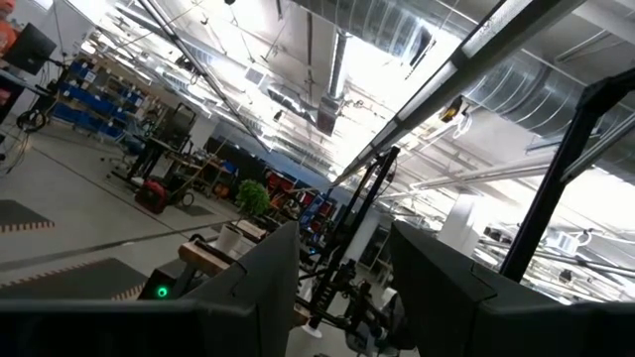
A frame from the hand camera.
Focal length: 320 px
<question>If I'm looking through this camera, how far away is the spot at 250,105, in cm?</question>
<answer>614.8 cm</answer>
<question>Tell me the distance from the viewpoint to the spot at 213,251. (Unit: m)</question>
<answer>1.897 m</answer>
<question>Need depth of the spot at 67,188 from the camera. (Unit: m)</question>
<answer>4.162 m</answer>
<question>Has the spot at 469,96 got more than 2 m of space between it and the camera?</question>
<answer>yep</answer>
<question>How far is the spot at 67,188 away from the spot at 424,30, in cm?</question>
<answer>461.5 cm</answer>
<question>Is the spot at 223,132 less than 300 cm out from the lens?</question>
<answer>nope</answer>
